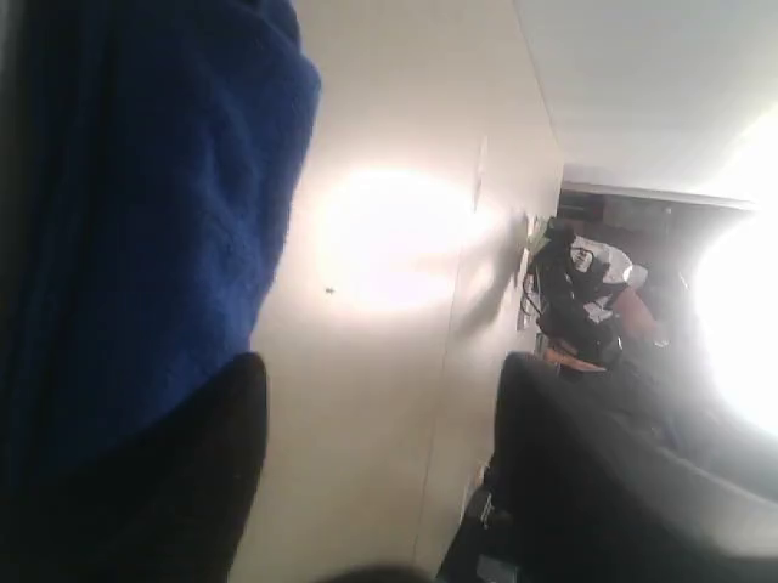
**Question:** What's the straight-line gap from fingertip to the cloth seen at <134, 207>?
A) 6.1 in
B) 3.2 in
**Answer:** B

